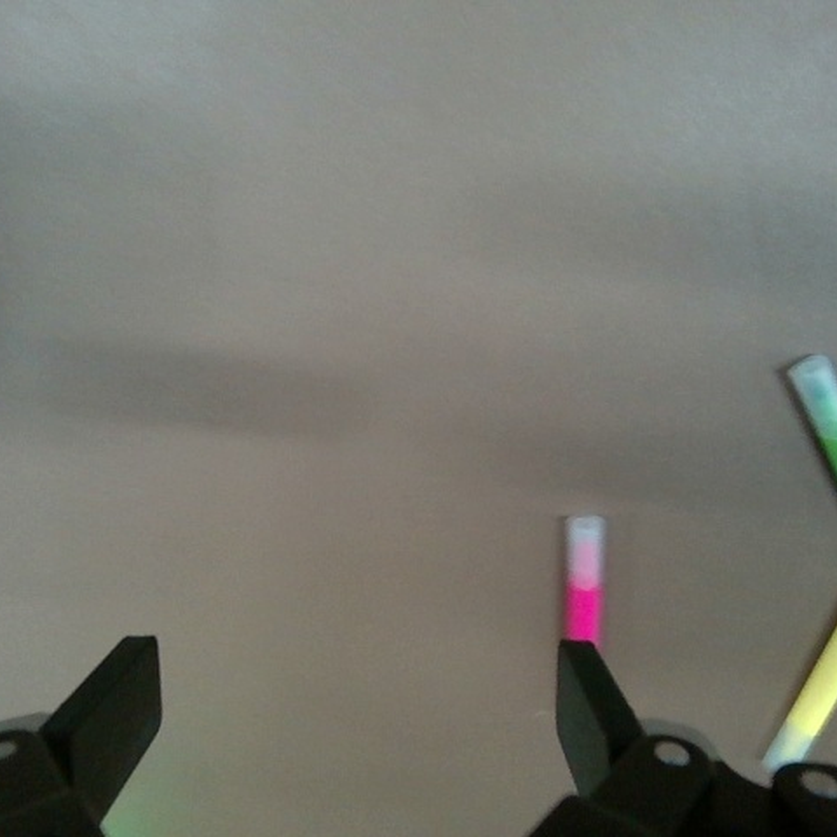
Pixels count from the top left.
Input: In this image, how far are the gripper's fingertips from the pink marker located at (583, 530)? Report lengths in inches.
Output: 7.4
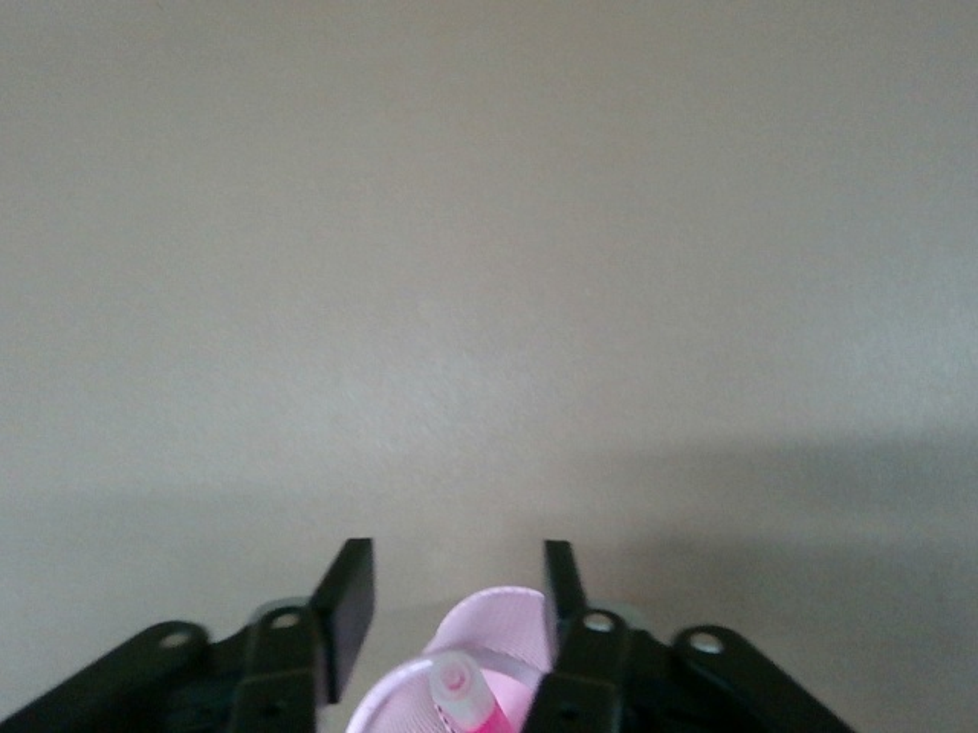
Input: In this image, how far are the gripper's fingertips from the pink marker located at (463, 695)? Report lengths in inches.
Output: 2.6
